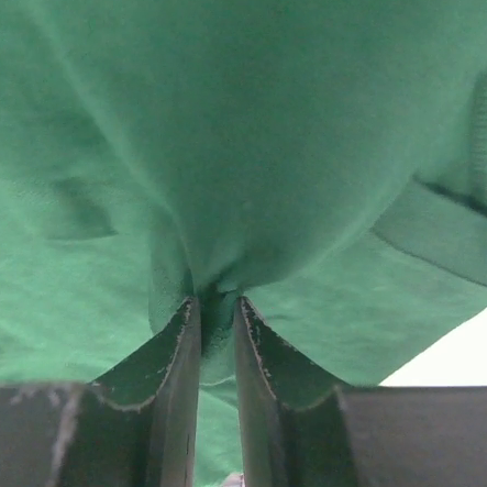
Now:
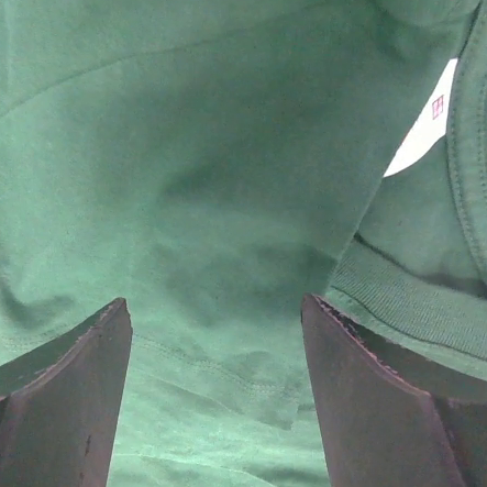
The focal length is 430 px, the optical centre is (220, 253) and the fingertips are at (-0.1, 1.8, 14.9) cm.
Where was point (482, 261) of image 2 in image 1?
[482, 176]
